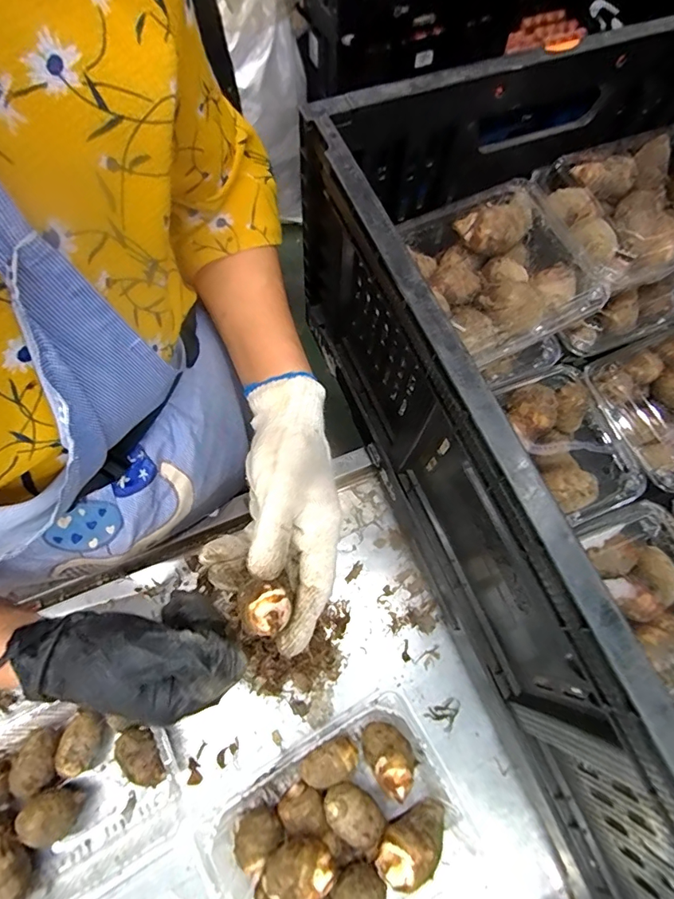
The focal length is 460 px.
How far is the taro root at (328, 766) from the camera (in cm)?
35.5
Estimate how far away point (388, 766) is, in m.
0.34
